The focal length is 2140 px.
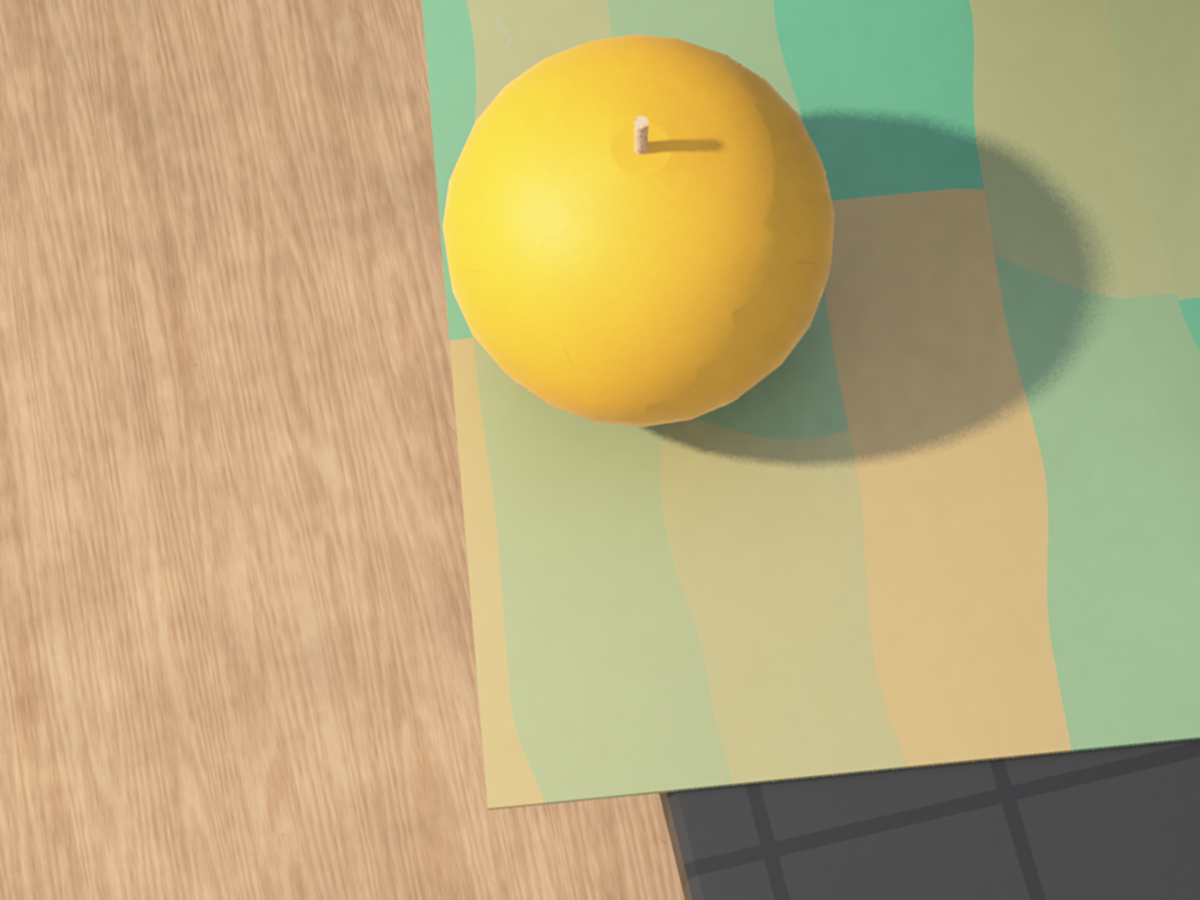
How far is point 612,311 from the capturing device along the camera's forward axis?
1.285 ft

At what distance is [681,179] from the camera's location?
390 millimetres

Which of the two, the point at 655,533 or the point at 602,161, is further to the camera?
the point at 655,533

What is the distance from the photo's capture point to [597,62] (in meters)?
0.404

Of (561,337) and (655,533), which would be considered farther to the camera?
(655,533)

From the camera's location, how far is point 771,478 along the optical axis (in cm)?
44.5

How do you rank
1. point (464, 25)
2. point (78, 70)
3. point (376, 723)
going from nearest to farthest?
point (464, 25) → point (376, 723) → point (78, 70)

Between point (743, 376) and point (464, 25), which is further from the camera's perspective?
point (464, 25)

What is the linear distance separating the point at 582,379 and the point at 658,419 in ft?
0.068

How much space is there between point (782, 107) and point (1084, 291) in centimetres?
9.1

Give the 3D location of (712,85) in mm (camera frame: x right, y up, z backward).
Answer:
(21, 68, -401)

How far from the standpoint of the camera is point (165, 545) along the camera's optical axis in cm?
138.3

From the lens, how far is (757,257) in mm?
395

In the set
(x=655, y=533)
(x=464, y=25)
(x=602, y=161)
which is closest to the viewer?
(x=602, y=161)

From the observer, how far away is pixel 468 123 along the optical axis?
1.552 ft

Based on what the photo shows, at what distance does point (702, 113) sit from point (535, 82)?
0.034m

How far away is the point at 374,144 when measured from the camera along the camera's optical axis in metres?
1.478

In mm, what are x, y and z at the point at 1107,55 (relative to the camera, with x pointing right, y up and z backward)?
(114, 88, -478)

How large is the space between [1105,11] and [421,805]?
931 mm

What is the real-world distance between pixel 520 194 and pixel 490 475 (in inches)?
2.90

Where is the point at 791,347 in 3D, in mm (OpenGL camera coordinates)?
(38, 20, -419)

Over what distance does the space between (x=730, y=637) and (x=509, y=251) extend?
0.309 ft

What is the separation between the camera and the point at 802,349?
0.455 meters
